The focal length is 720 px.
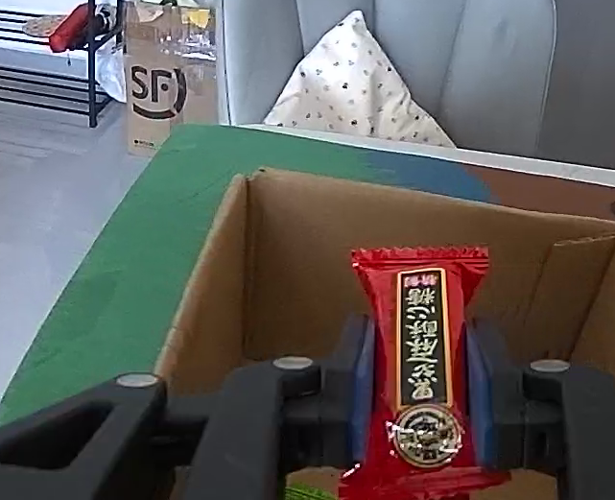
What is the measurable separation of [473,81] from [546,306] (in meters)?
0.669

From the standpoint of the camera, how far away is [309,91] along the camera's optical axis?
30.04 inches

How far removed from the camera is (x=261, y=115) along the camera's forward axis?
748 mm

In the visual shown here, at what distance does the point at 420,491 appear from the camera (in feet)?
0.389

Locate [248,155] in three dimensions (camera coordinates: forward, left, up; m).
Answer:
(0.476, 0.040, 0.062)

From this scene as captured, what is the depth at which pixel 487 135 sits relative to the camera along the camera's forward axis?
90.4 centimetres

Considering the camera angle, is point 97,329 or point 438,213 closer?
point 438,213

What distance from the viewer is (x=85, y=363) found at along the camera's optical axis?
0.307 m

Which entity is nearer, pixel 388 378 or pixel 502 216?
pixel 388 378

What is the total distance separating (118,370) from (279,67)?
0.520 metres

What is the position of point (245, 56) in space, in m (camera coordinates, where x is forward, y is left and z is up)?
(0.716, 0.067, 0.197)

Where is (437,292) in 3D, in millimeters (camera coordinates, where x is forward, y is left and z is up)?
(136, -25, -8)

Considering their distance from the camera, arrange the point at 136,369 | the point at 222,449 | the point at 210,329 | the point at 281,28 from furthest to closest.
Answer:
the point at 281,28
the point at 136,369
the point at 210,329
the point at 222,449

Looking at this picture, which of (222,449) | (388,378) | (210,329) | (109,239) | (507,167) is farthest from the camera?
(507,167)

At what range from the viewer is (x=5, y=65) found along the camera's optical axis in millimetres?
2010

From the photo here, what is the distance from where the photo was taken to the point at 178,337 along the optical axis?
0.628 ft

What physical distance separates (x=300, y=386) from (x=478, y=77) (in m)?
0.842

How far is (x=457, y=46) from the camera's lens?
34.66 inches

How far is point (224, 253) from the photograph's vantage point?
0.792ft

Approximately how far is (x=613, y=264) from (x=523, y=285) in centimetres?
3.6

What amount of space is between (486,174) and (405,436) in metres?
0.388

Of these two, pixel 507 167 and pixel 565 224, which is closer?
pixel 565 224

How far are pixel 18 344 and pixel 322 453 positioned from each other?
1301mm
